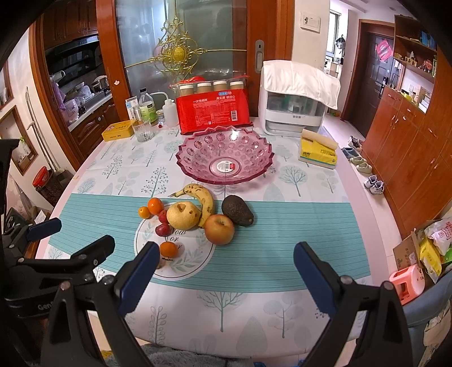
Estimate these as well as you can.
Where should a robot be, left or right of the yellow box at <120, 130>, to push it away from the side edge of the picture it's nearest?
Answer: left
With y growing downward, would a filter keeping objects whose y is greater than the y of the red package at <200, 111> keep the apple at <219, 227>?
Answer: yes
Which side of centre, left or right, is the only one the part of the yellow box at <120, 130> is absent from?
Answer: right
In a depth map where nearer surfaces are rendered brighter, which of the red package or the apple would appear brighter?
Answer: the apple
